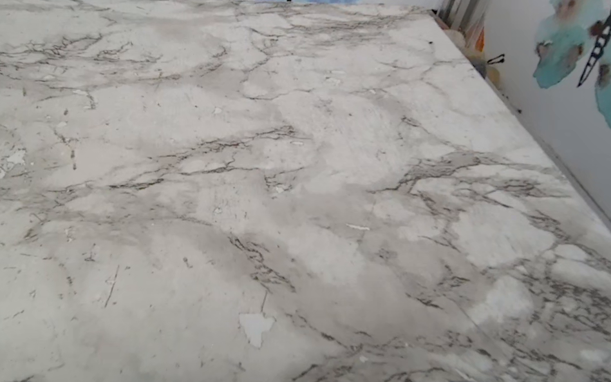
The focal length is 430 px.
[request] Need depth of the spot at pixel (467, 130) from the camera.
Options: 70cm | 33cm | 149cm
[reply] 33cm
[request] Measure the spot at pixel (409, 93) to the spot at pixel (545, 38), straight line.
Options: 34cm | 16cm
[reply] 16cm
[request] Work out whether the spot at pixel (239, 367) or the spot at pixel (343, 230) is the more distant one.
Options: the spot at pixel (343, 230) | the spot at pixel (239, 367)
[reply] the spot at pixel (343, 230)
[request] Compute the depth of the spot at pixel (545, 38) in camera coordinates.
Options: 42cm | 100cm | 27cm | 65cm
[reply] 42cm
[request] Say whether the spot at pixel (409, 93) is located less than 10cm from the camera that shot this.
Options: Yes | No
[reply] No
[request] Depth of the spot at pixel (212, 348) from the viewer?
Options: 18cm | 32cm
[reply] 18cm
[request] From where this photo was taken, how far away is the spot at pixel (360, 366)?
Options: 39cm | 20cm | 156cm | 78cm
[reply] 20cm
